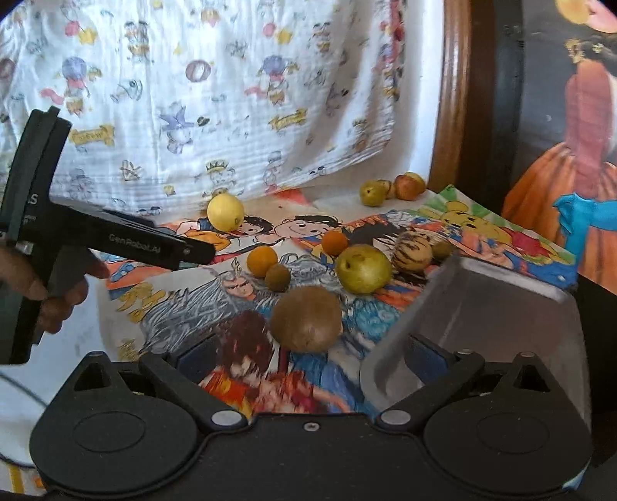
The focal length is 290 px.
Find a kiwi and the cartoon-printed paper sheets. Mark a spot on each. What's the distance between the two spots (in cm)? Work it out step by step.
Kiwi: at (306, 318), depth ~ 20.8 cm
Cartoon-printed paper sheets: at (185, 308), depth ~ 24.6 cm
Offset in the image plane ~ 11.2 cm
Depth offset = 24.6 - 20.8 = 3.8 cm
Straight-line distance = sqrt(offset in the image plane**2 + depth offset**2) = sqrt(11.2**2 + 3.8**2) = 11.8 cm
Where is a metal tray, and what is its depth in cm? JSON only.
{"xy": [501, 308], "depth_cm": 28.8}
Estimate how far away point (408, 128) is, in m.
0.666
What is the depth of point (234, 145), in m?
0.398
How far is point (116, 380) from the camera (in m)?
0.062
